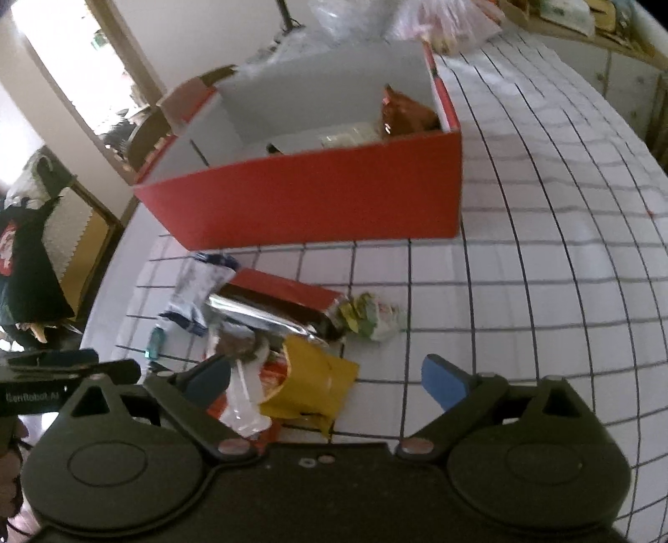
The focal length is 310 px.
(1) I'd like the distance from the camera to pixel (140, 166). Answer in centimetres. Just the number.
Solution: 65.1
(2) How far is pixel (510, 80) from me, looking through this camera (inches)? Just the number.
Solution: 13.9
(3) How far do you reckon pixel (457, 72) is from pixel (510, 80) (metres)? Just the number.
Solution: 0.091
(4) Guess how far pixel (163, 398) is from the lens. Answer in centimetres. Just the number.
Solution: 7.0
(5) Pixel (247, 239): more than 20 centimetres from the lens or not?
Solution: yes
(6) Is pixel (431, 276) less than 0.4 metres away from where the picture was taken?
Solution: yes
